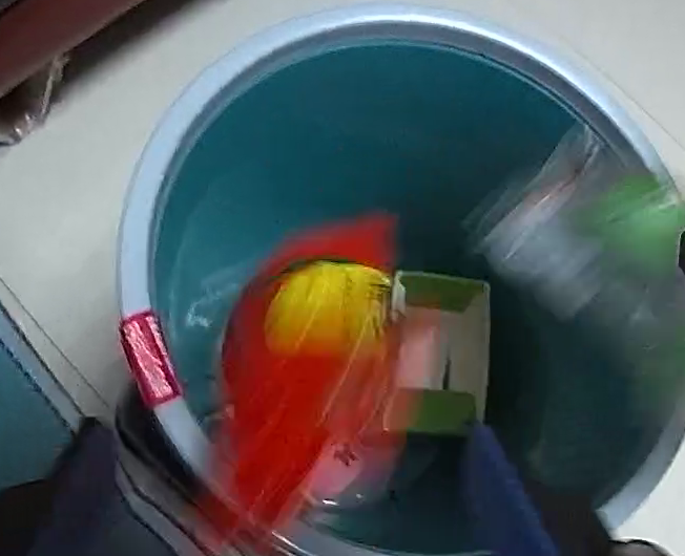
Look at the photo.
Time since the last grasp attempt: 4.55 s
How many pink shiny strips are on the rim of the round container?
One
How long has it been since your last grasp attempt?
It has been 4.55 s since the last grasp attempt.
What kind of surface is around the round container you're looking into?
It is a pale, light-coloured floor that looks tiled.
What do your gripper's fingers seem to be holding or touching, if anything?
Nothing that can be clearly seen
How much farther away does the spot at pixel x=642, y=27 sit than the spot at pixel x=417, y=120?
24.4 in
